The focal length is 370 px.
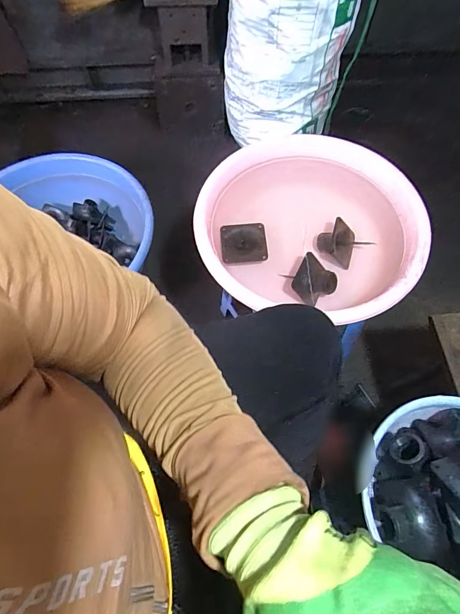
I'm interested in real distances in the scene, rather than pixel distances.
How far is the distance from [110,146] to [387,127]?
134.1 centimetres

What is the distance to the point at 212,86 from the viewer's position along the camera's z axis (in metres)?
1.537

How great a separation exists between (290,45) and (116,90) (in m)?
0.924

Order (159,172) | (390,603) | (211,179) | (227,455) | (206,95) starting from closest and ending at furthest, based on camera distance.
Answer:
(390,603) < (227,455) < (211,179) < (206,95) < (159,172)

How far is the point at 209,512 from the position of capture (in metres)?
0.200

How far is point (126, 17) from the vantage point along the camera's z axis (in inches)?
58.08

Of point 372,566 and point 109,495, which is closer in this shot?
point 372,566

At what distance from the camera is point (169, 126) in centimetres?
178.1

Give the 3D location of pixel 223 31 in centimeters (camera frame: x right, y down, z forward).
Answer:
(-2.5, -99.1, 133.6)

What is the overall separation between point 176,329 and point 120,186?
1136 millimetres

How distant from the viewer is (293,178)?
2.729ft

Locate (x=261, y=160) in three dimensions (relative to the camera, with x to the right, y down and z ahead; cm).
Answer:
(7.0, -32.6, 82.8)

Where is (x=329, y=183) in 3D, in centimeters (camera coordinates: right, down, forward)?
(22.0, -27.2, 81.8)

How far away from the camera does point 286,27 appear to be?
110.3cm

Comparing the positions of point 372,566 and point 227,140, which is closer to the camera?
point 372,566

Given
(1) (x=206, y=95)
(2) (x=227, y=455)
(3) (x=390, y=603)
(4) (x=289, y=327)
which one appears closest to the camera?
(3) (x=390, y=603)

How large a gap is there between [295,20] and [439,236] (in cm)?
99.6

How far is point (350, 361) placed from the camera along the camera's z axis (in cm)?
124.0

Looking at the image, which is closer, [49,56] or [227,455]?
[227,455]

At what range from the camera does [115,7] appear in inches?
57.36

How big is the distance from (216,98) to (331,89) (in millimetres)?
496

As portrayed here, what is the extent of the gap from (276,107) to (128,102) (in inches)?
33.43

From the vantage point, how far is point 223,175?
79.2 cm
